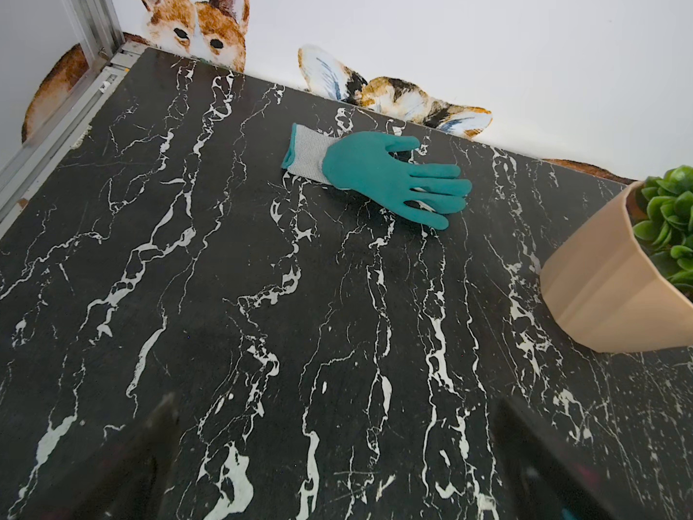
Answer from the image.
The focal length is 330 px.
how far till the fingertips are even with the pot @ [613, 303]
161 millimetres
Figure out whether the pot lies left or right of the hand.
right
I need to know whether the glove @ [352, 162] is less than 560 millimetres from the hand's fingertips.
yes
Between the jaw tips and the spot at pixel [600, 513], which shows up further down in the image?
the spot at pixel [600, 513]
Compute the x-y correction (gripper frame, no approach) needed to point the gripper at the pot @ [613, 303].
236 millimetres to the right and 90 millimetres down
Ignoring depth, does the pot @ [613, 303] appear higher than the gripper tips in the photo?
yes
